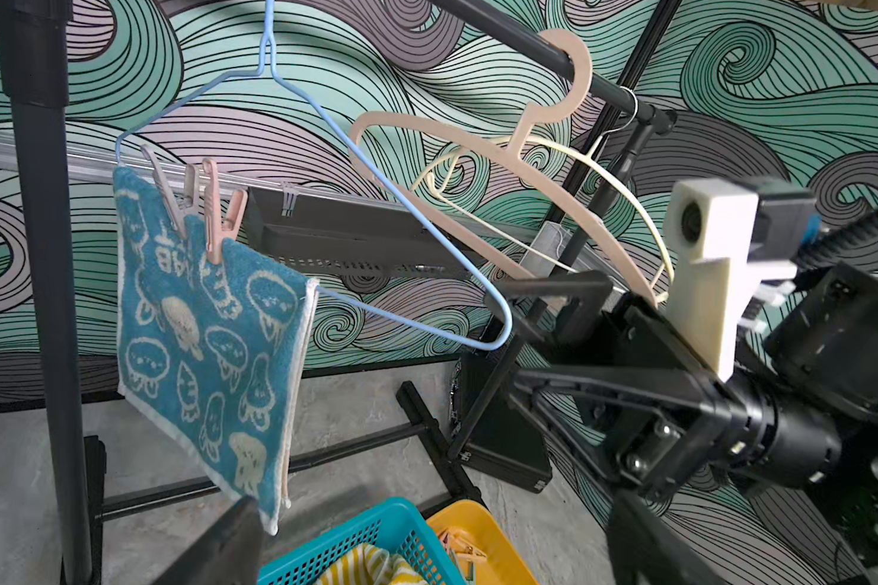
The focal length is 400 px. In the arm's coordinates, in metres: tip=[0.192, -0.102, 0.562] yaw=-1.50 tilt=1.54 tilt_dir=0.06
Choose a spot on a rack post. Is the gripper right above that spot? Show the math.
Rack post: pixel (42, 255)
Where the gripper would land: below the picture
Gap right in the picture ~ -0.230 m
Gap up in the picture ~ 0.176 m
Picture right, in the arm's axes = (cos(yaw), sin(yaw)) = (cos(-1.50), sin(-1.50)) = (0.071, -0.997)
Picture up, in the arm's axes = (-sin(yaw), cos(yaw)) = (0.997, 0.071)
Move = gap right * picture right + gap up * picture up = -0.230 * (0.071, -0.997) + 0.176 * (0.997, 0.071) = (0.159, 0.242) m
New position = tip + move = (0.192, -0.102) + (0.159, 0.242) = (0.351, 0.140) m
Distance to move = sqrt(0.159**2 + 0.242**2) = 0.290 m
Lined up (within 0.02 m)? 0.290 >= 0.02, so no
